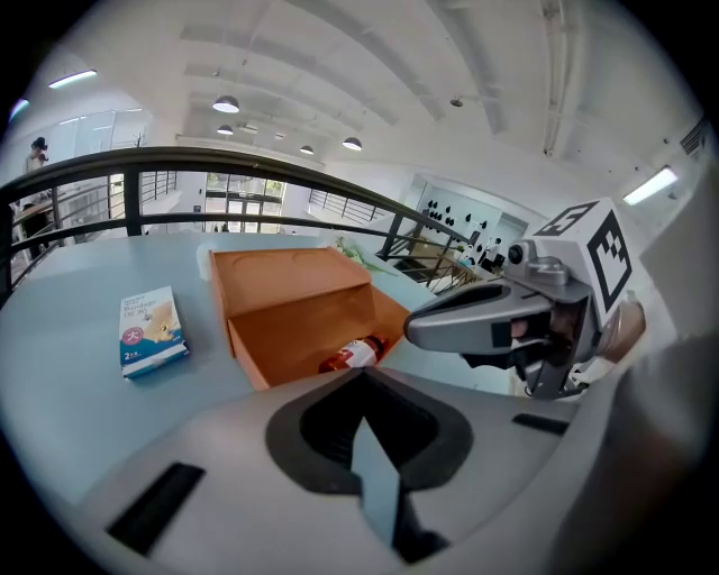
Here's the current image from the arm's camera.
Which is more close to camera, the spot at (343, 332) or the bottle at (351, 356)?
(A) the bottle at (351, 356) (B) the spot at (343, 332)
A
Guess how far the box at (294, 338) is from the lens.
(A) 93.9 centimeters (B) 22.0 centimeters (C) 45.4 centimeters (D) 194.2 centimeters
B
How distant is the bottle at (351, 356) from the spot at (452, 352)?
(A) 22.6 centimeters (B) 10.6 centimeters (C) 48.6 centimeters
B
How much more distant from the viewpoint is the spot at (354, 180) than the spot at (307, 176)?
(A) 450.2 centimeters (B) 1974.5 centimeters (C) 942.8 centimeters
A
Is the spot at (262, 334) nearer the camera than the spot at (452, 352), or is it the reverse?
(A) the spot at (452, 352) (B) the spot at (262, 334)
A
